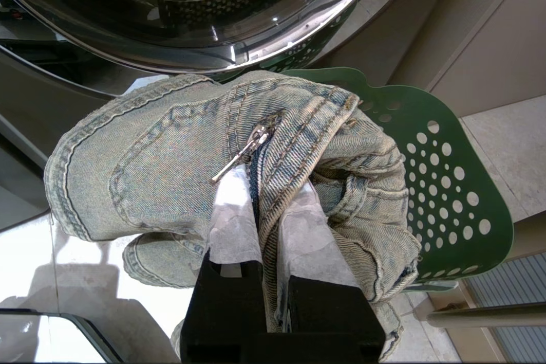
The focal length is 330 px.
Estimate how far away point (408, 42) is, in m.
0.522
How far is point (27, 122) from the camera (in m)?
0.437
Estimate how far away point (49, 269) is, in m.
0.671
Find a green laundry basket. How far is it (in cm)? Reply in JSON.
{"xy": [459, 219], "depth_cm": 47.0}
